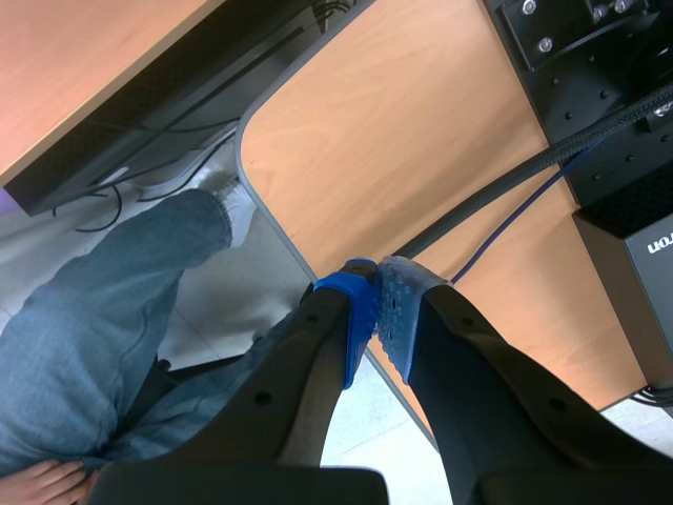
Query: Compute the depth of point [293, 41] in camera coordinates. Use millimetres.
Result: 604
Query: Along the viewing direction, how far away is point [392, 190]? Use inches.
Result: 14.5
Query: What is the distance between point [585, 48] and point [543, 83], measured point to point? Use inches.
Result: 1.4
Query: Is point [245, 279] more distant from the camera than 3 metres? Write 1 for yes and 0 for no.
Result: 0
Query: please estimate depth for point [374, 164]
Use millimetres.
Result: 361
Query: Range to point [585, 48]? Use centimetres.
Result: 31.8
